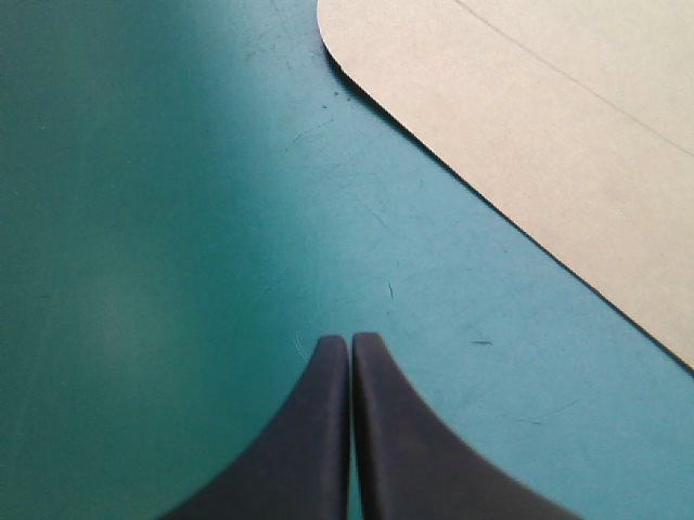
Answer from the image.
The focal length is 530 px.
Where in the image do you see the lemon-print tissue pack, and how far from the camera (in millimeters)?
This photo doesn't show any lemon-print tissue pack.
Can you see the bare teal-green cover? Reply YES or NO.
YES
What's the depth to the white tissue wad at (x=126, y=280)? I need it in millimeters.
I don't see the white tissue wad anywhere in the frame.
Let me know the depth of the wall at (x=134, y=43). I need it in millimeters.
This photo doesn't show any wall.
